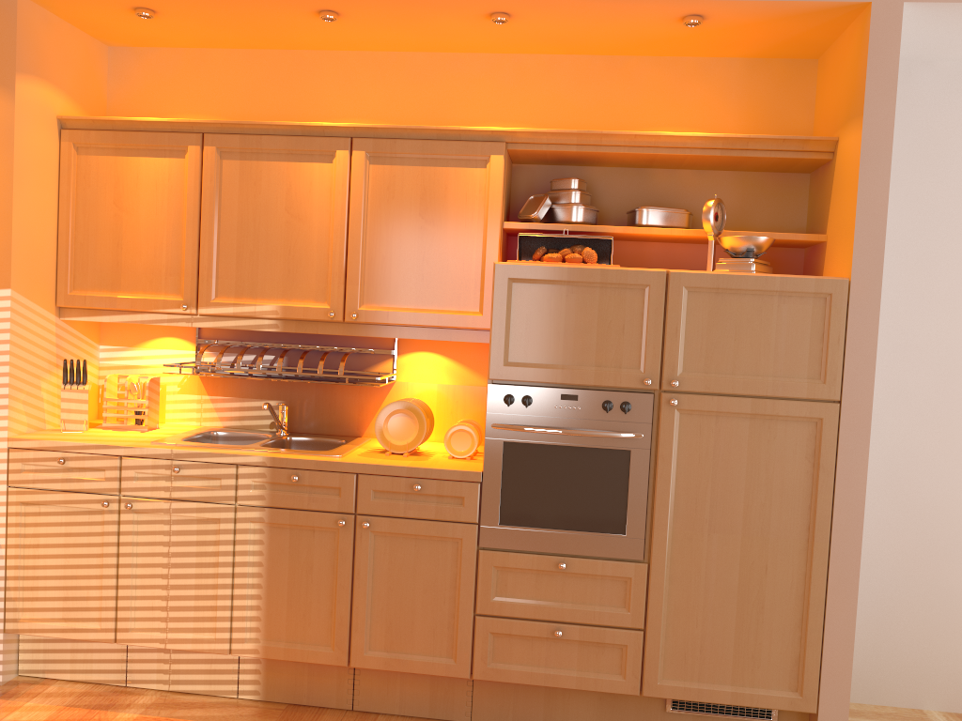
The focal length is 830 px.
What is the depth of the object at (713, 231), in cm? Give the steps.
Edge pixels: (712, 198), (712, 271)
Physical size ≈ 26.5 cm
Size in the image = 271 - 198 = 73 px
Depth = focal length · physical size / size in the image = 830 · 26.5 / 73 = 301.3 cm
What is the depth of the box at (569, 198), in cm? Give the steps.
Edge pixels: (548, 196), (590, 197)
Physical size ≈ 16.8 cm
Size in the image = √((590 - 548)² + (197 - 196)²) = 42 px
Depth = focal length · physical size / size in the image = 830 · 16.8 / 42 = 332.0 cm
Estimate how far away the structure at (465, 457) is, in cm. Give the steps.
Edge pixels: (448, 456), (477, 454)
Physical size ≈ 11.2 cm
Size in the image = √((477 - 448)² + (456 - 454)²) = 29 px
Depth = focal length · physical size / size in the image = 830 · 11.2 / 29 = 320.6 cm
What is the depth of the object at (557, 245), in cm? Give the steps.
Edge pixels: (517, 246), (612, 250)
Physical size ≈ 35.2 cm
Size in the image = √((612 - 517)² + (250 - 246)²) = 95 px
Depth = focal length · physical size / size in the image = 830 · 35.2 / 95 = 307.5 cm
